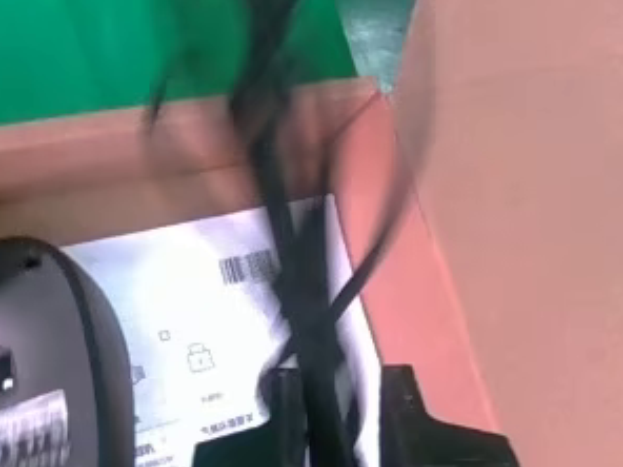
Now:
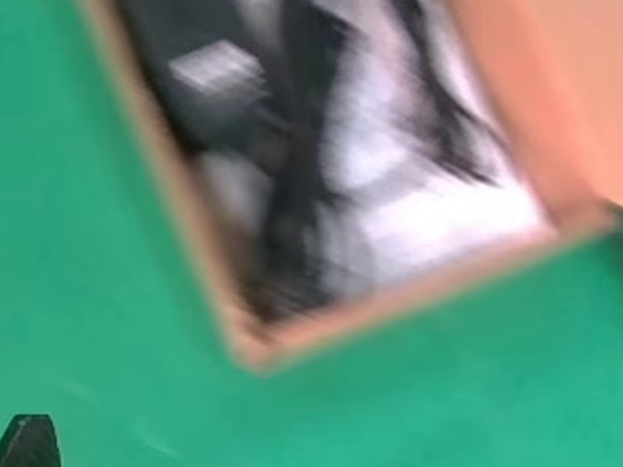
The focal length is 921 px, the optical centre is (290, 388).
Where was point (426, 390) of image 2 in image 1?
out of view
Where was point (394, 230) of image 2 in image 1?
out of view
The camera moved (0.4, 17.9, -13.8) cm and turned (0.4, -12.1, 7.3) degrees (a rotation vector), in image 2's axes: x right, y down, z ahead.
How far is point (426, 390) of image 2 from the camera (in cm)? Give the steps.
In image 1: out of view, so can't triangulate
Estimated depth ≈ 44.2 cm
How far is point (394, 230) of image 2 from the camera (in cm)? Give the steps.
In image 1: out of view, so can't triangulate
Estimated depth ≈ 45.5 cm
